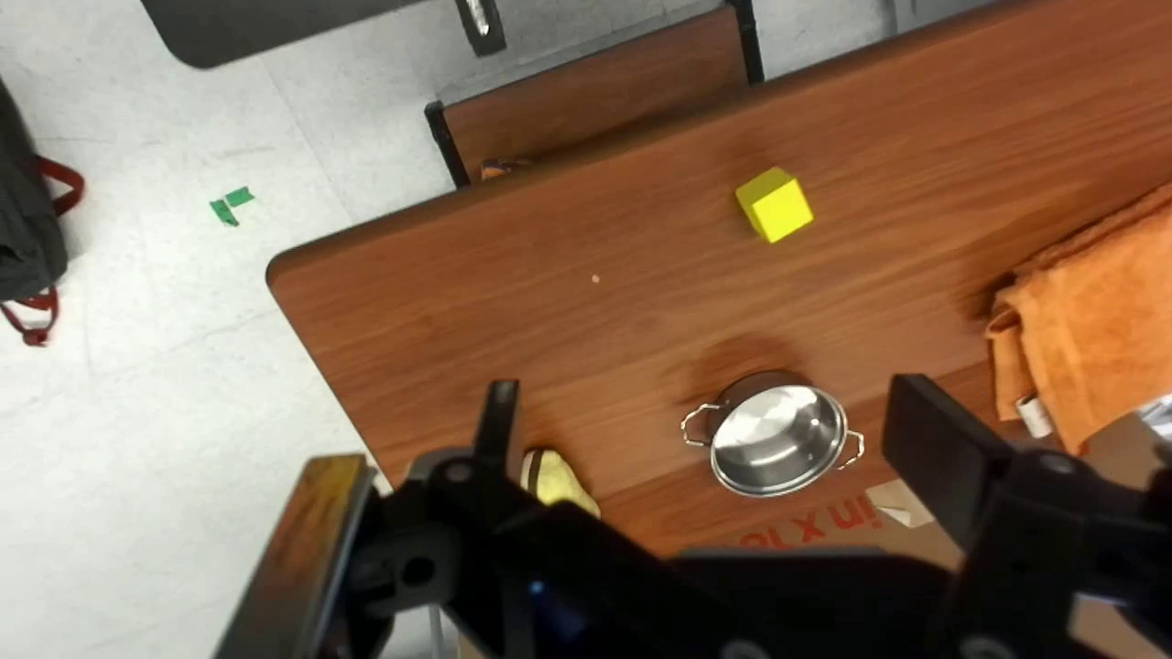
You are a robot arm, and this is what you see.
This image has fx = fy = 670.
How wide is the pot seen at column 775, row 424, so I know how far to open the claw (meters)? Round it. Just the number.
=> 0.10
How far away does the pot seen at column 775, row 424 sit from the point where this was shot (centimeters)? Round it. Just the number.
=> 50
